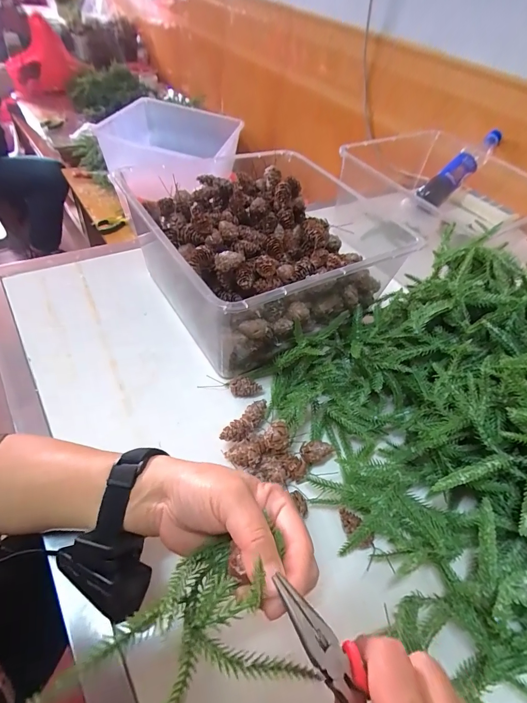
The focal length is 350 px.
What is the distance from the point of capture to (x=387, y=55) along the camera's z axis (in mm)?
934

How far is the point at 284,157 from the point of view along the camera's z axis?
1.822 ft

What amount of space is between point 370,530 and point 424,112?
46.28 inches

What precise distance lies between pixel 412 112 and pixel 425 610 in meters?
1.22

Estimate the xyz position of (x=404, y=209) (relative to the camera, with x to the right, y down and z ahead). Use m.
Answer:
(0.331, -0.332, 0.811)

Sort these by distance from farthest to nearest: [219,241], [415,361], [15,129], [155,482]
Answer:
1. [15,129]
2. [219,241]
3. [415,361]
4. [155,482]

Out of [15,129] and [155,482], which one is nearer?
[155,482]

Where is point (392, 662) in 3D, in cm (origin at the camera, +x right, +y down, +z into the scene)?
(6.1, 14.8, 16.5)

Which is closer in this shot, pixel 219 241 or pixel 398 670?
pixel 398 670

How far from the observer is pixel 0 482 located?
27.0 centimetres

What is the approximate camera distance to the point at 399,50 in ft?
3.00

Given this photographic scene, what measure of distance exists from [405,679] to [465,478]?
16.1cm

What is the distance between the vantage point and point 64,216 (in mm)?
1650

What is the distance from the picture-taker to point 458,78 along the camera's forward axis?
947 mm

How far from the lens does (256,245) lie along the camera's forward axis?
45.7 centimetres

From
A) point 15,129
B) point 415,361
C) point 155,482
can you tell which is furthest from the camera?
point 15,129

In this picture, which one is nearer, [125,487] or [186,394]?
[125,487]

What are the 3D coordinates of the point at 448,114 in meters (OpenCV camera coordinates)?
(0.528, -0.678, 0.992)

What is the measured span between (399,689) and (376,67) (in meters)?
1.25

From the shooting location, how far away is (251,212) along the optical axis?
19.42 inches

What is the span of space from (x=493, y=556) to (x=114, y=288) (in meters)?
0.54

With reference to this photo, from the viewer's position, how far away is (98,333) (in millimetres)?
454

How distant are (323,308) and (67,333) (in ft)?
1.07
